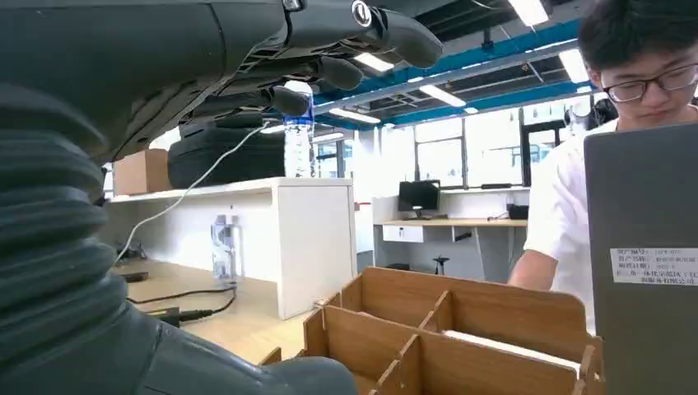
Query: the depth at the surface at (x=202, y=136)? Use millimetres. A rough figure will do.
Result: 701 millimeters
